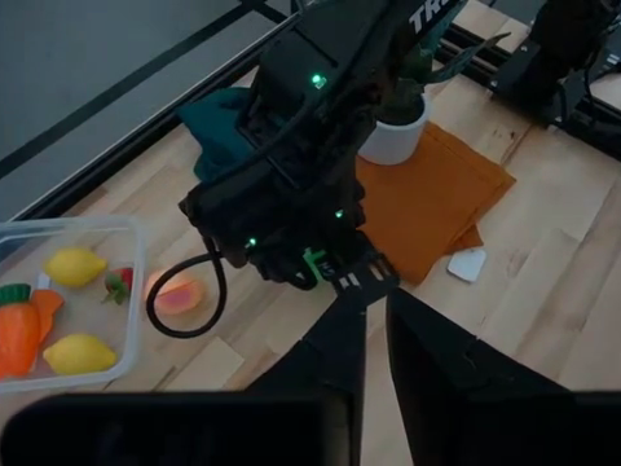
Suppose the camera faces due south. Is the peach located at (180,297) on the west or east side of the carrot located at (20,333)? west
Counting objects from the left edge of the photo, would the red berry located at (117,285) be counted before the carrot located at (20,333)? no
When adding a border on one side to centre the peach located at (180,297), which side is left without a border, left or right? right
